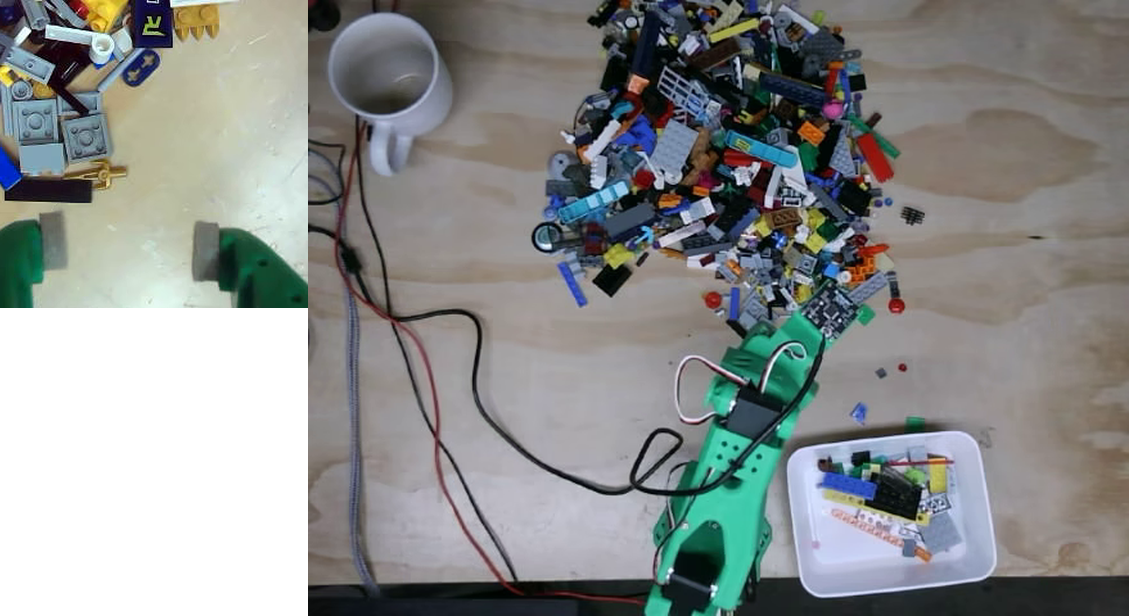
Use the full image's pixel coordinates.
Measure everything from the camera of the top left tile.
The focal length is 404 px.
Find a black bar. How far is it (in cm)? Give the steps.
Location: (47, 189)
Opposite edges: (9, 189), (91, 191)
Size in the image = sqrt((91 - 9)^2 + (191 - 189)^2) = 82 px
Physical size ≈ 2.9 cm
Depth = focal length * physical size / size in the image = 404 * 2.9 / 82 = 14.3 cm
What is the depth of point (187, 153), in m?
0.15
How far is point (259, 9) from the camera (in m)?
0.15
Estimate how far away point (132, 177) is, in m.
0.15
